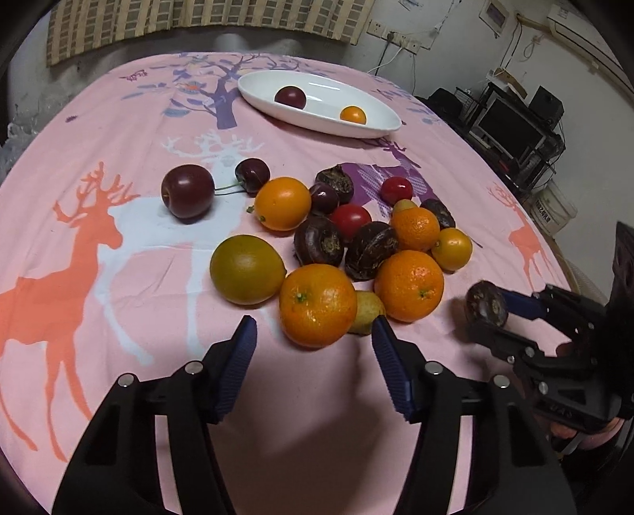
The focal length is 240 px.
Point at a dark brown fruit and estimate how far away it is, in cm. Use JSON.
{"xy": [375, 242], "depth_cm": 14.2}
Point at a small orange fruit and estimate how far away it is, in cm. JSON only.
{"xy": [410, 281], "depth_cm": 13.2}
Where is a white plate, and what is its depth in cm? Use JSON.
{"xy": [327, 95], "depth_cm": 36.7}
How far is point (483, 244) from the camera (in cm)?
24.3
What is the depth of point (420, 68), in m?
0.972
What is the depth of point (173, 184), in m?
0.135
